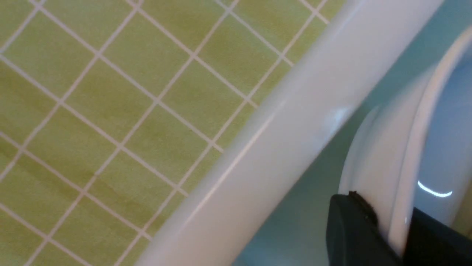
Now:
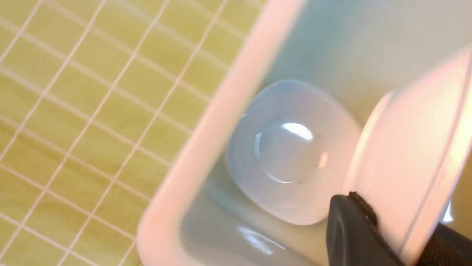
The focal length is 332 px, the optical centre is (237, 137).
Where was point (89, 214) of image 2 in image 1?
[44, 236]
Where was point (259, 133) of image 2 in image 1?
hidden
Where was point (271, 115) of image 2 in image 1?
hidden
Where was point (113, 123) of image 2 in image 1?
[90, 109]
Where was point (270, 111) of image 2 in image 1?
hidden
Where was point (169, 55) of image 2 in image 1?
[182, 18]
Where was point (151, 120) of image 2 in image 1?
[146, 111]
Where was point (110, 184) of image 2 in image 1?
[77, 197]
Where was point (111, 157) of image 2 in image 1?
[83, 158]
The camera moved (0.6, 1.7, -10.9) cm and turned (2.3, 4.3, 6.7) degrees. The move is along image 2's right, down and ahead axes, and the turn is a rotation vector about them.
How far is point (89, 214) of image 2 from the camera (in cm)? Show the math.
In image 1: (44, 236)
Lens distortion: small
Corrected for the turn = (44, 236) rotated by (-2.3, -4.3, -6.7) degrees = (21, 281)
Disparity in x = 21 - 89 = -68 px
Pixels from centre = 21 - 237 = -216 px
Depth = (focal length · move right - pixels from centre · move ahead) / disparity = (332 · 0.6 - (-216) · (-10.9)) / (-68) = (199.2 - 2354.4) / (-68) = -2155.2 / (-68) = 31.7 cm
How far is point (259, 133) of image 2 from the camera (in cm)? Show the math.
In image 1: hidden, so can't triangulate
Depth ≈ 35.1 cm
